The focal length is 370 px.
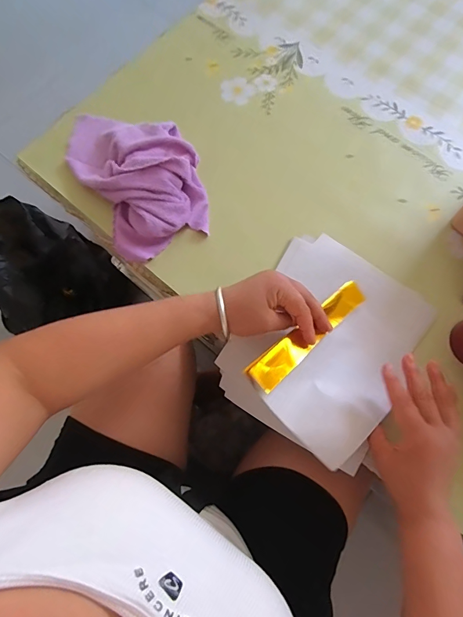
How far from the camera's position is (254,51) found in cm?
65.4

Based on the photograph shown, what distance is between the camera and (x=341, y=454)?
1.248 ft

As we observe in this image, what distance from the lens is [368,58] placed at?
0.636m

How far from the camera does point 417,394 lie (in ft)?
1.206

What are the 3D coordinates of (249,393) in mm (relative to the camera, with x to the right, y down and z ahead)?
(25, 117, 487)

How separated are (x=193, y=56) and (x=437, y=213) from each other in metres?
0.475

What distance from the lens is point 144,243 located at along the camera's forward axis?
515 millimetres

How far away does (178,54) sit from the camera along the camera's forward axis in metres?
0.645

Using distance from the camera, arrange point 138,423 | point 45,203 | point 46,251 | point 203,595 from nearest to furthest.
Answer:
point 203,595
point 138,423
point 46,251
point 45,203

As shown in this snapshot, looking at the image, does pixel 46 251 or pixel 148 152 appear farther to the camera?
pixel 46 251

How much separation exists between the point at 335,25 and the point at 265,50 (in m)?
0.131

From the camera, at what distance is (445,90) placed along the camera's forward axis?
1.995ft

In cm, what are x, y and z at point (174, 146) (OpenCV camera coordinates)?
(-8.0, -22.8, 53.6)

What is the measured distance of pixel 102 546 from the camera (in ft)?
0.776

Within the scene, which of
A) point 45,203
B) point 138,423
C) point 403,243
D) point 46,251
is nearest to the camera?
point 138,423

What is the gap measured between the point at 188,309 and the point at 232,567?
238mm

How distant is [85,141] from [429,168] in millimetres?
527

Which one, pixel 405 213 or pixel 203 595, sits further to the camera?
pixel 405 213

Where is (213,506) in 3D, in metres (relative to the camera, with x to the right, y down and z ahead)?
(-0.024, 0.260, 0.459)

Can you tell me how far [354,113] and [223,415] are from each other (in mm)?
605

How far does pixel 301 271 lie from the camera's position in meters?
0.500

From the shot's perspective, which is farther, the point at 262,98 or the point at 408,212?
the point at 262,98

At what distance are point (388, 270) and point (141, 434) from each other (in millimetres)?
408
